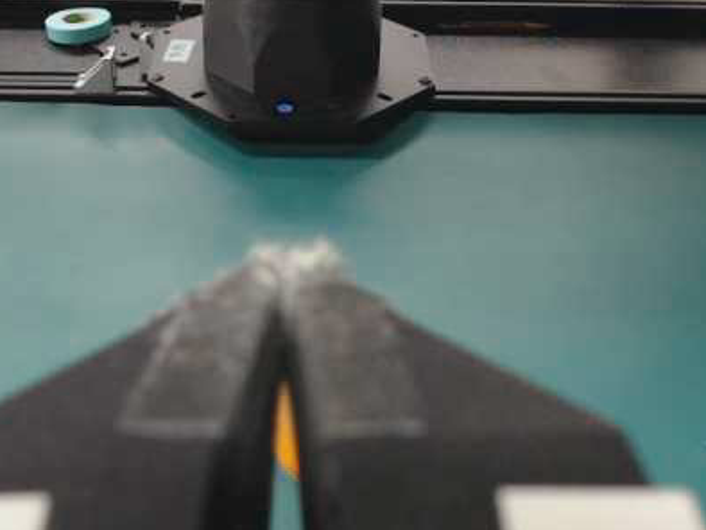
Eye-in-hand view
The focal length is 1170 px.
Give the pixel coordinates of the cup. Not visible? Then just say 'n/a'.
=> n/a
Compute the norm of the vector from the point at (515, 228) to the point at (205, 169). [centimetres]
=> About 19.8 cm.
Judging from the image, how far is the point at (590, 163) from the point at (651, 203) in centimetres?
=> Close to 5.5 cm.
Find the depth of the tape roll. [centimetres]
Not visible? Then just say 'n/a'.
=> Around 87.3 cm.
